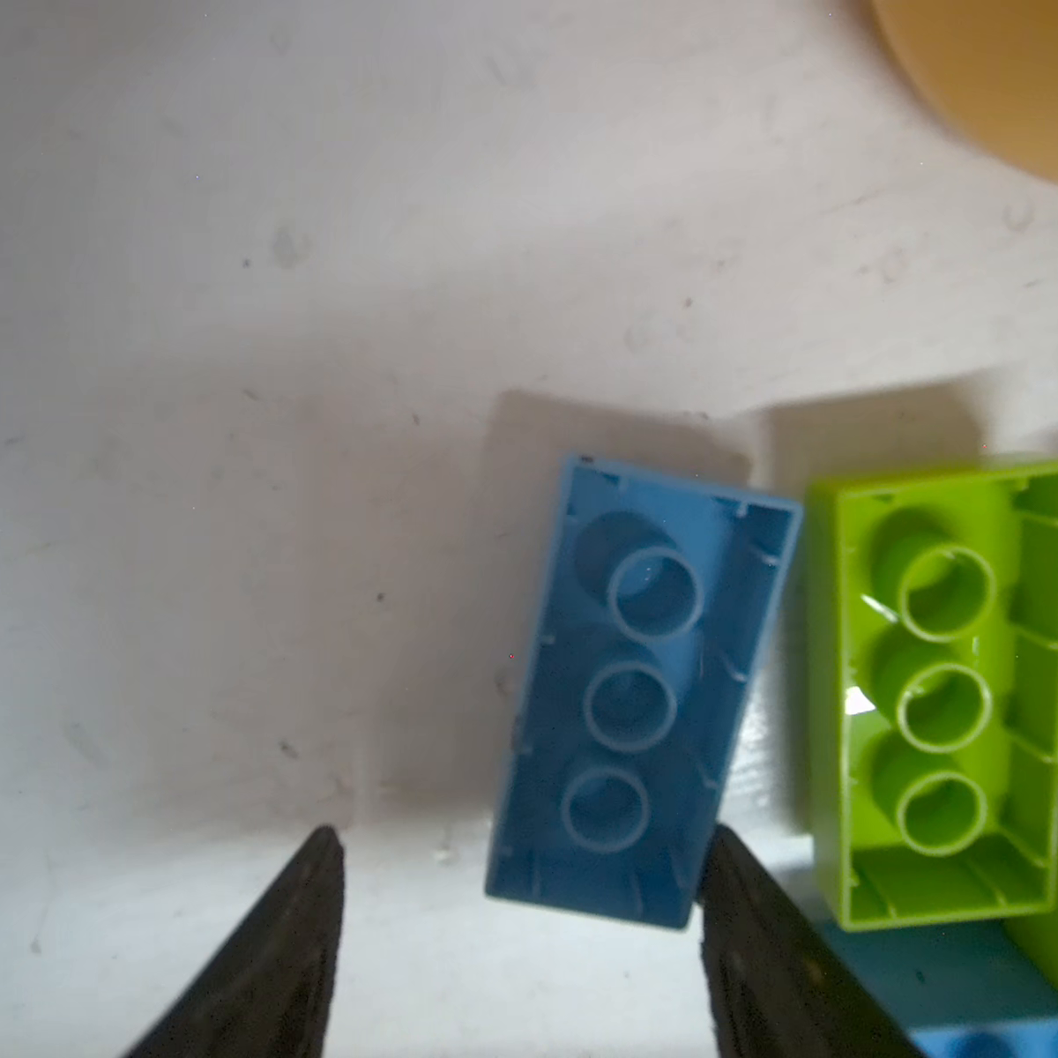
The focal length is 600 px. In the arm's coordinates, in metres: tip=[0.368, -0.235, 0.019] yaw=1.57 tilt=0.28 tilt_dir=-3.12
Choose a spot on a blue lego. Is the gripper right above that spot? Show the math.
Blue lego: at (671, 553)
Where the gripper would land: (514, 861)
Error right in the image ~ 0.021 m
Error up in the image ~ 0.048 m
Image right, in the arm's axes = (cos(yaw), sin(yaw)) = (cos(1.57), sin(1.57)) = (0.001, 1.000)
Image up, in the arm's axes = (-sin(yaw), cos(yaw)) = (-1.000, 0.001)
Move = error right * image right + error up * image up = 0.021 * (0.001, 1.000) + 0.048 * (-1.000, 0.001) = (-0.048, 0.021) m
New position = tip + move = (0.368, -0.235) + (-0.048, 0.021) = (0.320, -0.214) m
Length of the move = sqrt((-0.048)**2 + 0.021**2) = 0.052 m
Lined up (within 0.02 m)? 0.052 >= 0.02, so no
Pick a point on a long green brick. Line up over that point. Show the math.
Long green brick: at (941, 570)
Where the gripper would land: (514, 861)
Error right in the image ~ 0.061 m
Error up in the image ~ 0.044 m
Image right, in the arm's axes = (cos(yaw), sin(yaw)) = (cos(1.57), sin(1.57)) = (0.001, 1.000)
Image up, in the arm's axes = (-sin(yaw), cos(yaw)) = (-1.000, 0.001)
Move = error right * image right + error up * image up = 0.061 * (0.001, 1.000) + 0.044 * (-1.000, 0.001) = (-0.044, 0.061) m
New position = tip + move = (0.368, -0.235) + (-0.044, 0.061) = (0.324, -0.174) m
Length of the move = sqrt((-0.044)**2 + 0.061**2) = 0.075 m
Lined up before the move (within 0.02 m)? 0.075 >= 0.02, so no
